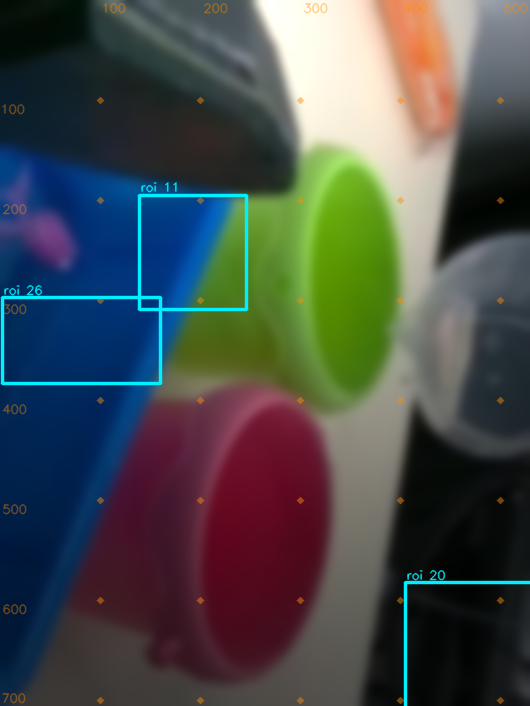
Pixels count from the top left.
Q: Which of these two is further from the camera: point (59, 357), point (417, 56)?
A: Point (417, 56).
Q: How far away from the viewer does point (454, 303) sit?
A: 37.1cm.
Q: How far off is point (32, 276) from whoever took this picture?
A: 28.2cm.
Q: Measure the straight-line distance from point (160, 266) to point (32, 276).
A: 4.9cm.
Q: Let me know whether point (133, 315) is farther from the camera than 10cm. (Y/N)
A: Y.
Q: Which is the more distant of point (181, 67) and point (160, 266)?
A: Point (160, 266).
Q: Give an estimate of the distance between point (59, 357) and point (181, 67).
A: 19.9cm.
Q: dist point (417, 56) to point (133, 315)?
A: 46.9cm.
